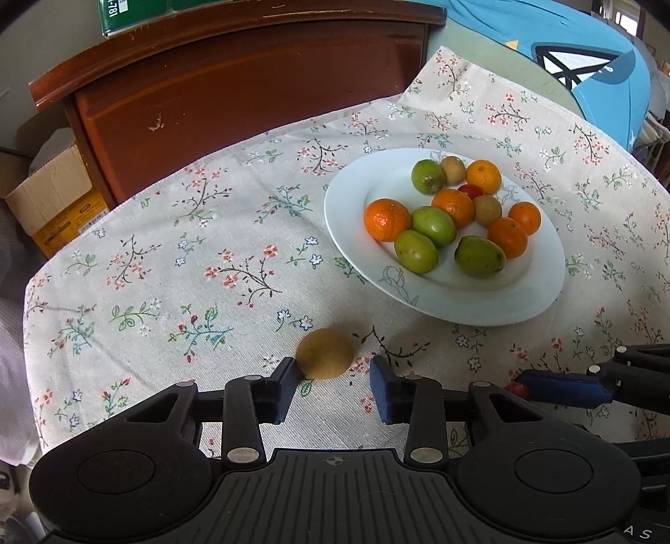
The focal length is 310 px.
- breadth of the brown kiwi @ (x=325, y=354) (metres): 0.032
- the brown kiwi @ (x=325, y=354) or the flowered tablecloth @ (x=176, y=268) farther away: flowered tablecloth
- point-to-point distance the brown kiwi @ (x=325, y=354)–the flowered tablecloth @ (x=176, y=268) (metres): 0.136
